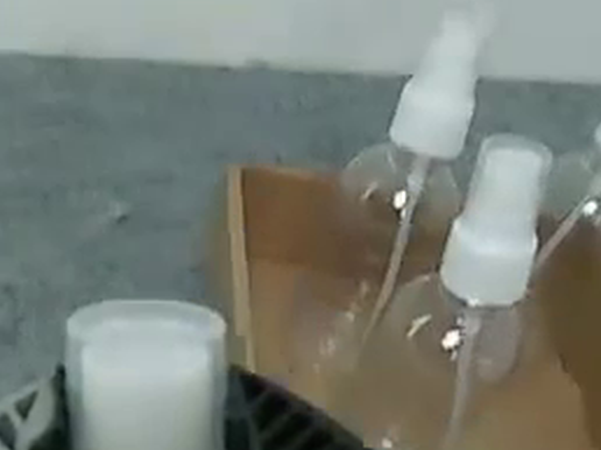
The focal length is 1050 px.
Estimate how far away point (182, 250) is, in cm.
43.4
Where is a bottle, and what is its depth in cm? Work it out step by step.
Position in the image: (443, 341)
Edge pixels: (419, 277), (519, 336)
Span in the image = √((519 − 419)² + (336 − 277)²) = 116 px
Actual span ≈ 3.4 cm
Depth = focal length × actual span / span in the image = 1050 × 3.4 / 116 = 30.8 cm
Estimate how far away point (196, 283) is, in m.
0.422
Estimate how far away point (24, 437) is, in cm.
11.4
